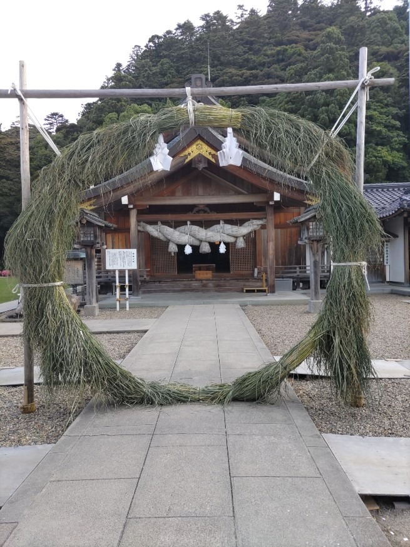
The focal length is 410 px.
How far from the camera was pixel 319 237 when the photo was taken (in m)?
10.5

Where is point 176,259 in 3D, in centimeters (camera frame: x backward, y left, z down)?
(-1717, 118, -59)

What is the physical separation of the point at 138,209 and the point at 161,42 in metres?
39.6

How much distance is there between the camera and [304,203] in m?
13.2

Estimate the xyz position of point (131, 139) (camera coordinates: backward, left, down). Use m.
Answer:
(-3.91, 0.71, -1.29)

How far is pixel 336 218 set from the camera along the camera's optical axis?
12.4ft

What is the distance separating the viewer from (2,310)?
12258 mm

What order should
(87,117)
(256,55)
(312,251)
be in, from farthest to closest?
(256,55), (87,117), (312,251)

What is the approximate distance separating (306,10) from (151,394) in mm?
55154

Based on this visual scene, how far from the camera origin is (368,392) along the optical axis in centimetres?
397

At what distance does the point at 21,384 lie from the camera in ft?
17.1

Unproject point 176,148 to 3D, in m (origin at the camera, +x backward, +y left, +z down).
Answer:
(-11.23, 0.77, -3.43)

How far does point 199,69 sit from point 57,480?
4243cm

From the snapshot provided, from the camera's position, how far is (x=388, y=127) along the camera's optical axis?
27.2 m

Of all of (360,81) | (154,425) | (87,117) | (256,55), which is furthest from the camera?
(256,55)

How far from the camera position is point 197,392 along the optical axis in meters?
4.18

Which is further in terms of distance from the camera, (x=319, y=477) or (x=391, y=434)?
(x=391, y=434)

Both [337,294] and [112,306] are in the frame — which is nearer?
[337,294]

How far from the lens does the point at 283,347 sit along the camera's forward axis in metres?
6.91

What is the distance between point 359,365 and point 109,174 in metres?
3.10

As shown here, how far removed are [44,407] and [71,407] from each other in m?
0.39

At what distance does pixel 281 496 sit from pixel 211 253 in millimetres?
18078
